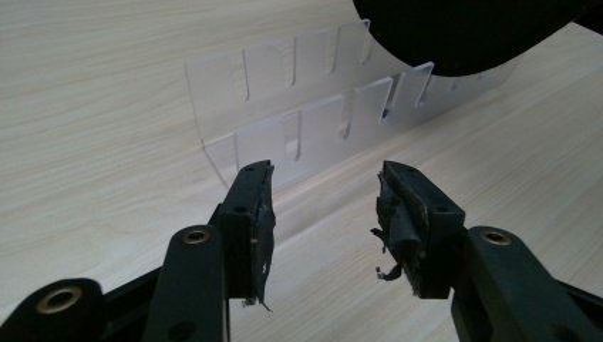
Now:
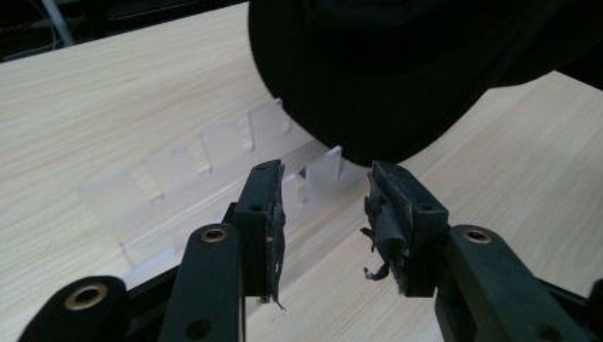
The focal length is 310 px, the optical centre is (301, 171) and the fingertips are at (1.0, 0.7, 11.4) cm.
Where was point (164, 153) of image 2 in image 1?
[262, 46]
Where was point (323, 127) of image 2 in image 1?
[410, 47]
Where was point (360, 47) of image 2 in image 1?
out of view
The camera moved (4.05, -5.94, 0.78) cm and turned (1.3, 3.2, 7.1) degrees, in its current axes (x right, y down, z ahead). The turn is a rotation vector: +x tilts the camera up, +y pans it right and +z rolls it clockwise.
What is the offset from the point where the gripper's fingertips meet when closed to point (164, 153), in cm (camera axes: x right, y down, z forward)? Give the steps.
Match in image 1: (262, 46)
Lens distortion: small
With the camera's turn undone = (262, 46) rotated by (-1.3, -3.2, -7.1) degrees = (230, 60)
Shift in y = 60 - 153 = -93 px
Pixels from centre = 60 - 171 = -111 px
Depth = (focal length * move down - pixels from centre * move ahead) / shift = (310 * (-5.94) - (-111) * 0.78) / (-93) = (-1841.4 - (-86.58)) / (-93) = -1754.82 / (-93) = 18.9 cm
Right of the camera = (x - centre x) * depth / focal length = (164 - 301) * 18.9 / 310 = -8.4 cm
Down from the camera = (y - centre y) * depth / focal length = (153 - 171) * 18.9 / 310 = -1.1 cm
Offset = (right, down, depth) - fingertips = (-8.4, -1.1, 18.9) - (1.0, 0.7, 11.4) = (-9.4, -1.8, 7.5) cm
Would closing now pinch that exact spot? no
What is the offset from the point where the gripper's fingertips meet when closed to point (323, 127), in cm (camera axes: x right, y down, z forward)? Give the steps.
Match in image 1: (410, 47)
Lens distortion: small
With the camera's turn undone = (410, 47) rotated by (-1.3, -3.2, -7.1) degrees = (375, 46)
Shift in y = 46 - 127 = -81 px
Pixels from centre = 46 - 171 = -125 px
Depth = (focal length * move down - pixels from centre * move ahead) / shift = (310 * (-5.94) - (-125) * 0.78) / (-81) = (-1841.4 - (-97.5)) / (-81) = -1743.9 / (-81) = 21.5 cm
Right of the camera = (x - centre x) * depth / focal length = (323 - 301) * 21.5 / 310 = 1.5 cm
Down from the camera = (y - centre y) * depth / focal length = (127 - 171) * 21.5 / 310 = -3.1 cm
Offset = (right, down, depth) - fingertips = (1.5, -3.1, 21.5) - (1.0, 0.7, 11.4) = (0.5, -3.8, 10.1) cm
Would closing now pinch that exact spot? no
